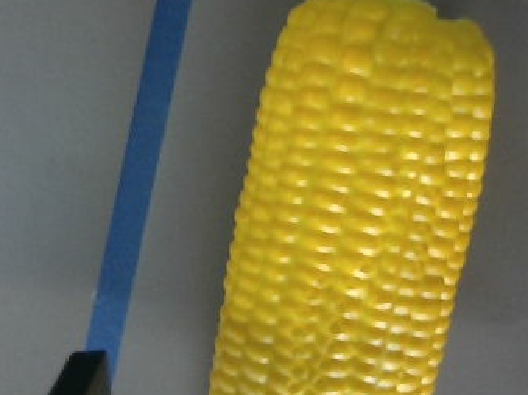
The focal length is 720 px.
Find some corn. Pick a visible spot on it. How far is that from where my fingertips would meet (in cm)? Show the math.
Where the fingertips would meet: at (323, 365), depth ≈ 16.0 cm
Corn: at (365, 229), depth ≈ 14.4 cm
Ahead = object depth - fingertip depth = 14.4 - 16.0 = -1.6 cm
Right of the fingertips ≈ 0.7 cm
Down from the fingertips ≈ -3.3 cm
Distance = √(ahead² + right² + down²) = √((-1.6)² + 0.7² + (-3.3)²) = 3.7 cm
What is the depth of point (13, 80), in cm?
20.2
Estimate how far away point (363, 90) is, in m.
0.14
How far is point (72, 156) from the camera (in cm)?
19.9
